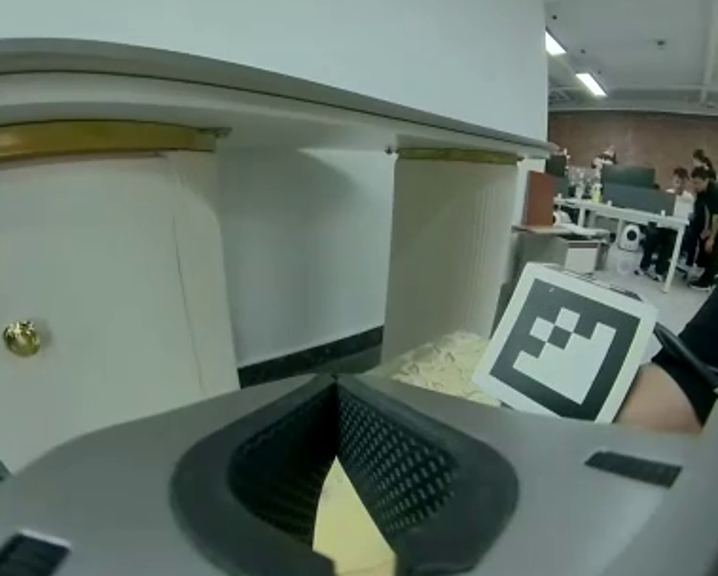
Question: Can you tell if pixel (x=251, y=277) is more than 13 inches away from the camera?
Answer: Yes.

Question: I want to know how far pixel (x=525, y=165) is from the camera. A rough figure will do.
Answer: 55 inches.

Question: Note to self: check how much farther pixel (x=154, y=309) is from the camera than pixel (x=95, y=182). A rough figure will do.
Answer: 3 inches.

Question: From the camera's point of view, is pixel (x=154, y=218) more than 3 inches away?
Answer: Yes.

